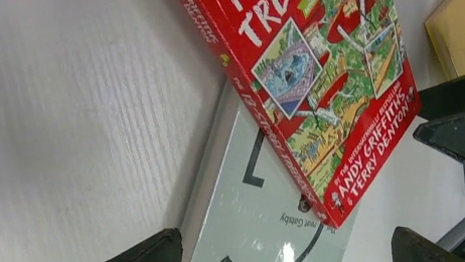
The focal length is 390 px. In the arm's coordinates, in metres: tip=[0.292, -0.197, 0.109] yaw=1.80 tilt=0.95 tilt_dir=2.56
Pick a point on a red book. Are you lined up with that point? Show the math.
Red book: pixel (299, 77)
Spot straight below the gripper: (163, 190)
Offset right in the image: about 0.068 m
Offset up in the image: about 0.059 m
Image right, in the arm's axes = (cos(yaw), sin(yaw)) = (cos(1.80), sin(1.80)) = (-0.227, 0.974)
Image up, in the arm's axes = (-sin(yaw), cos(yaw)) = (-0.974, -0.227)
Move = offset right * image right + offset up * image up = 0.068 * (-0.227, 0.974) + 0.059 * (-0.974, -0.227) = (-0.073, 0.053) m
New position = tip + move = (0.292, -0.197) + (-0.073, 0.053) = (0.219, -0.144) m
Distance to move = sqrt((-0.073)^2 + 0.053^2) = 0.090 m
Lined up (within 0.02 m)? 0.090 >= 0.02, so no
